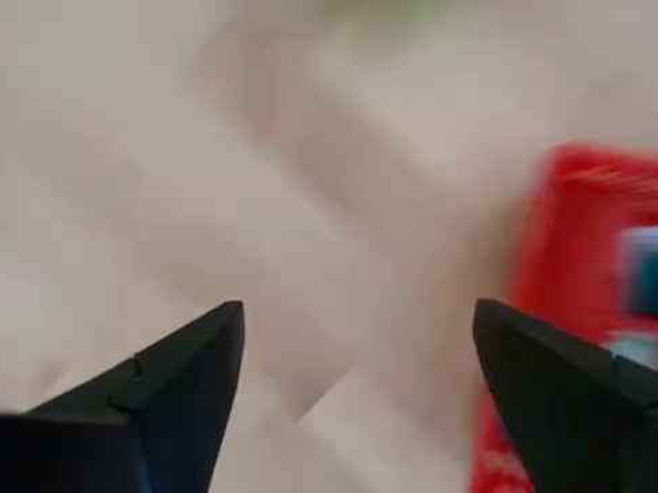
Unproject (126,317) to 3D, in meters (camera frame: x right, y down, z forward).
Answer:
(-0.110, 0.038, 0.241)

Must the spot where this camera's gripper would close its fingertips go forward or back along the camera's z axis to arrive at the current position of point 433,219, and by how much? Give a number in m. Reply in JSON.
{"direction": "forward", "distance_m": 0.112}

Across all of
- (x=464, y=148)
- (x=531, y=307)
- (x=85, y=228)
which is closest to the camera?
(x=531, y=307)

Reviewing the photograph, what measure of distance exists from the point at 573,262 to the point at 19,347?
11.41 inches

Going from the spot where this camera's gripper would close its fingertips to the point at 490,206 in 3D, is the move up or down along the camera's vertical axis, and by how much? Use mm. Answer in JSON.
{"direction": "up", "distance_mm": 38}

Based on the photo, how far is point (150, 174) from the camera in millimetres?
235

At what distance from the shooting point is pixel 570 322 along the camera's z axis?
19.1 centimetres

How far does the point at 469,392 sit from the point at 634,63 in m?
0.17

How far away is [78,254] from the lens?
0.794 feet

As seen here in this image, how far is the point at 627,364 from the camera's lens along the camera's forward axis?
0.07 m

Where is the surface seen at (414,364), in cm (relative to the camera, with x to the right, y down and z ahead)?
(4.3, 6.0, 22.6)

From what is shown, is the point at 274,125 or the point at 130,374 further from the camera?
the point at 274,125

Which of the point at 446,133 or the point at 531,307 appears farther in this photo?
the point at 446,133

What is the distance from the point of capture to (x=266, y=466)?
0.778 feet

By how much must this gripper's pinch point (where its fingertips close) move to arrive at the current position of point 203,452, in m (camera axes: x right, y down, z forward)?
(-0.032, 0.020, -0.028)

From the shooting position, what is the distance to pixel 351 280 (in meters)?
0.23

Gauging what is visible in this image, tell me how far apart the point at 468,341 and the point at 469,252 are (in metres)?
0.04

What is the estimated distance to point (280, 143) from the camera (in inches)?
8.95

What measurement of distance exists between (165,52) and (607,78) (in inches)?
8.65

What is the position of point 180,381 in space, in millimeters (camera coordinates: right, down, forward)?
(-23, 21, 70)

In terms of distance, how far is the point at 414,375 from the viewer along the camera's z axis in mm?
226

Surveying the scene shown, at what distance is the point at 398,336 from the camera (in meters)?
0.23

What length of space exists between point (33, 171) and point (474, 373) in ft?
0.85

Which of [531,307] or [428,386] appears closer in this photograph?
[531,307]

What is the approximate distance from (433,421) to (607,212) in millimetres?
127

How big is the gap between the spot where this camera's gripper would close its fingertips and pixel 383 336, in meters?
0.12

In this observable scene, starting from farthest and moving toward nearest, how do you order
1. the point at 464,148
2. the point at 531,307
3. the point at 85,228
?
the point at 85,228 > the point at 464,148 > the point at 531,307
